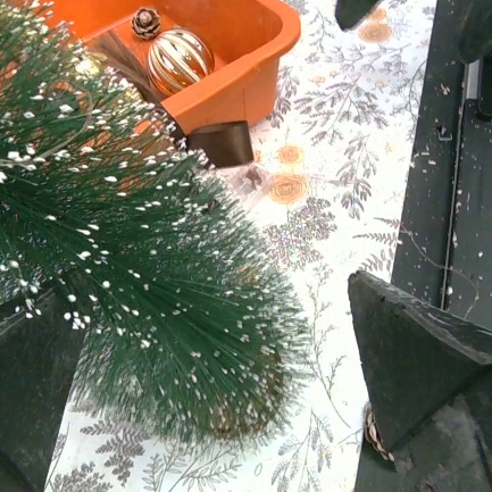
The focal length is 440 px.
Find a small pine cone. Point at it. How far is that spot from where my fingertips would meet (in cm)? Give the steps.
Where the fingertips would meet: pixel (217, 281), depth ~ 14.9 cm
Small pine cone: pixel (147, 19), depth ~ 58.8 cm
Ahead = object depth - fingertip depth = 58.8 - 14.9 = 43.9 cm
Right of the fingertips ~ -10.0 cm
Down from the fingertips ~ -29.1 cm
Straight-line distance = sqrt(ahead**2 + right**2 + down**2) = sqrt(43.9**2 + (-10.0)**2 + (-29.1)**2) = 53.6 cm
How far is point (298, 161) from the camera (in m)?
0.447
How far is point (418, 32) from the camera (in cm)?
52.9
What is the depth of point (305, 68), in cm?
52.7
